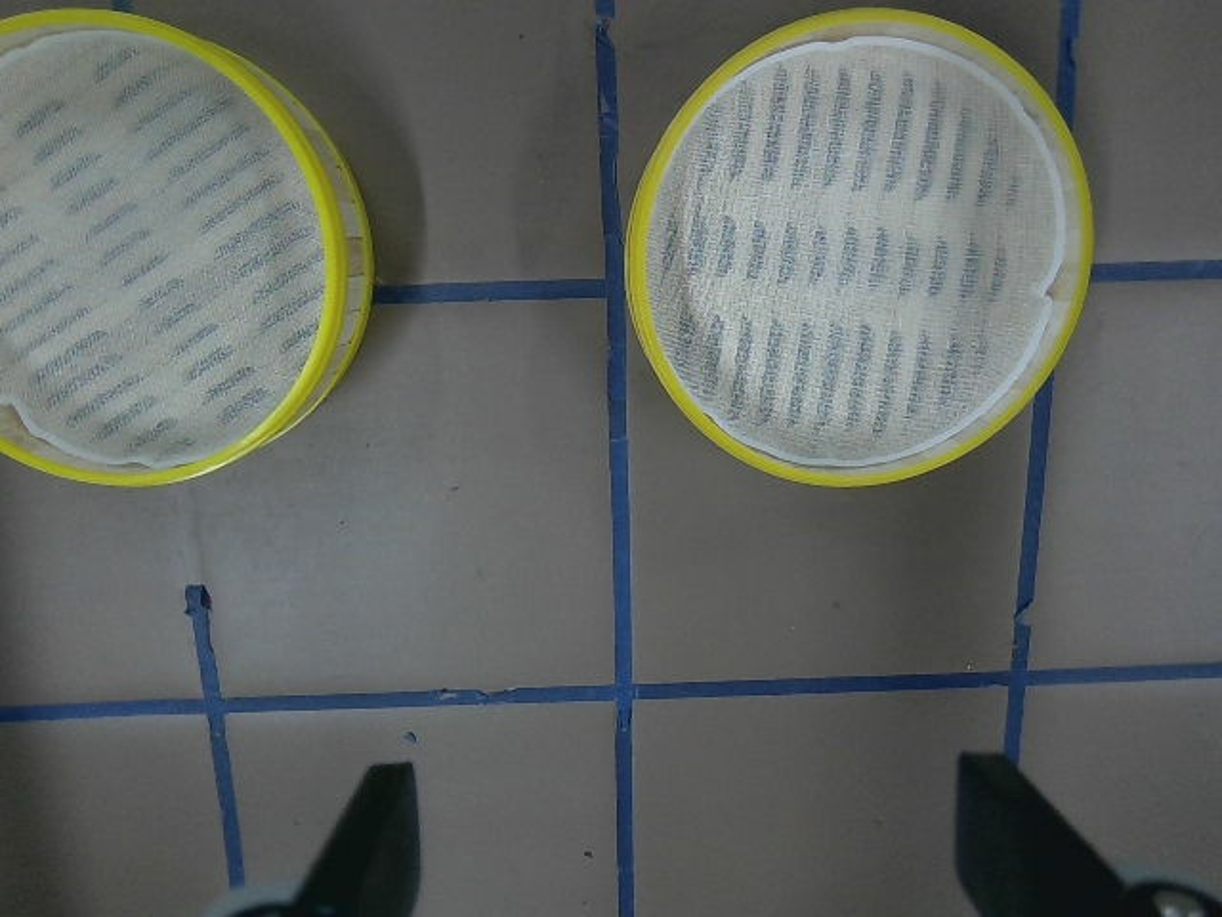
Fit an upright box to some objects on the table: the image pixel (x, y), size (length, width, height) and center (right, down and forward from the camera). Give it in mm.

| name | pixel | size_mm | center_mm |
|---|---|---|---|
| yellow round container | [860, 249] | [222, 219, 48] | [121, -103, 451] |

